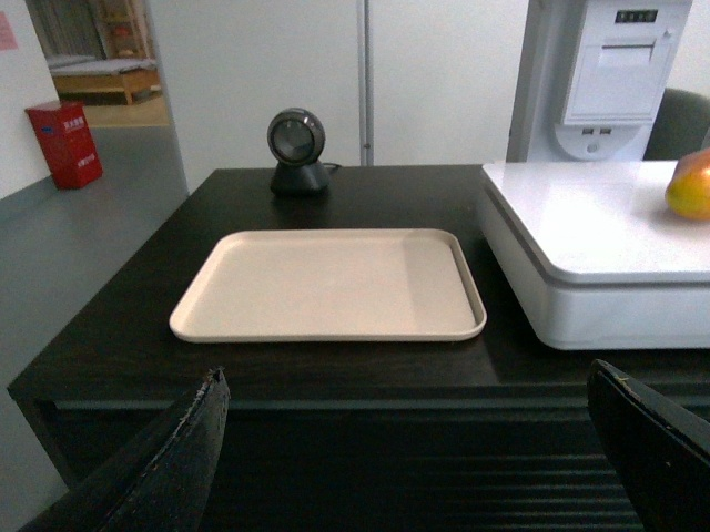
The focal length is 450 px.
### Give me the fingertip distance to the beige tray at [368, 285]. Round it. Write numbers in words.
fifteen inches

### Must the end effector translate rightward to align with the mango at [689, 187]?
yep

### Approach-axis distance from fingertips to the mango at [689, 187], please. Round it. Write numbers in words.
twelve inches

